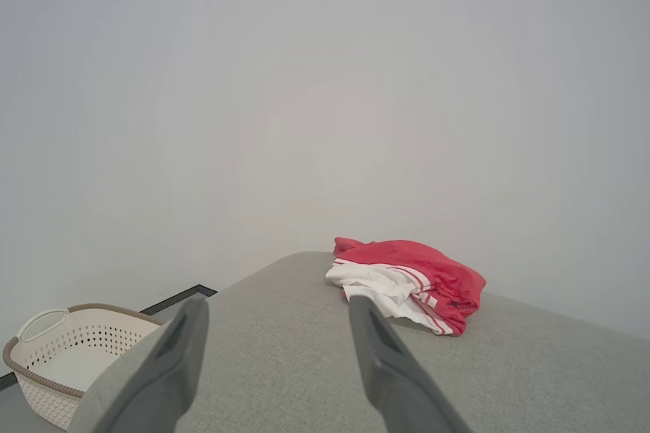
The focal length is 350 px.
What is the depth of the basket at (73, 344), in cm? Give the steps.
True span ≈ 25.1 cm
Edge pixels: (26, 397), (110, 305)
Span in pixels = sqrt((110 - 26)^2 + (397 - 305)^2) = 125 px
Depth = focal length * true span / span in pixels = 350 * 25.1 / 125 = 70.3 cm
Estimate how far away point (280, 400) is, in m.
0.31
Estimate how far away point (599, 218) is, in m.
0.60
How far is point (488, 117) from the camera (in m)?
0.62
